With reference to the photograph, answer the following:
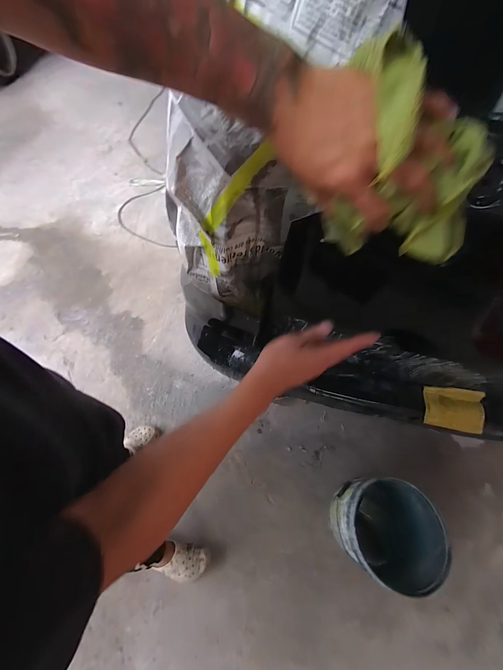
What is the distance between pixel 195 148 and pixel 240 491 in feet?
4.026

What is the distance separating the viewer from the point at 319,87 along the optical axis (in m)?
0.207

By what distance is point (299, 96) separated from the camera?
0.207m

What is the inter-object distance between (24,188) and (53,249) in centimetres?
60.1

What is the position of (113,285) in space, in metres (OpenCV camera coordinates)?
(-0.785, -0.279, 1.538)

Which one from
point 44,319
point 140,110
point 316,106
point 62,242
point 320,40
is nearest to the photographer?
point 316,106

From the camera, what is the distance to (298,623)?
3.107ft

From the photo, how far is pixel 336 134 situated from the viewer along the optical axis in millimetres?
209

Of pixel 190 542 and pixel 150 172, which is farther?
pixel 150 172

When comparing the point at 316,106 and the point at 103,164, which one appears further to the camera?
the point at 103,164

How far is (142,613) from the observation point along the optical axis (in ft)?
3.045

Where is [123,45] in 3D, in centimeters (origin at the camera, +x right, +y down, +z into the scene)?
(-8.3, -18.8, 17.6)

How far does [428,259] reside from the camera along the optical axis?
25.9cm

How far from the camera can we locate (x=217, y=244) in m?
0.360

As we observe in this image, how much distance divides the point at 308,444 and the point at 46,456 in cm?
113.4

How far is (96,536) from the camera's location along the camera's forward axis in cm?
25.0

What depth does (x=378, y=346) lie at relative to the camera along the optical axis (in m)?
0.508

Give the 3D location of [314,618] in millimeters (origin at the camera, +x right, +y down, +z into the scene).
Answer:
(222, 1005, 958)

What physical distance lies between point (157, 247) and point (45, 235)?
0.717 meters

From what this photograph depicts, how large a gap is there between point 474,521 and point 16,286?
2.348m

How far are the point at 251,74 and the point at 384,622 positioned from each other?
152.8 cm

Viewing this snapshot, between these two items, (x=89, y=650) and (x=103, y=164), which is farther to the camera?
(x=103, y=164)

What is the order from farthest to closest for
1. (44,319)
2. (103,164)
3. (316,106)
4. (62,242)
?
(103,164)
(62,242)
(44,319)
(316,106)
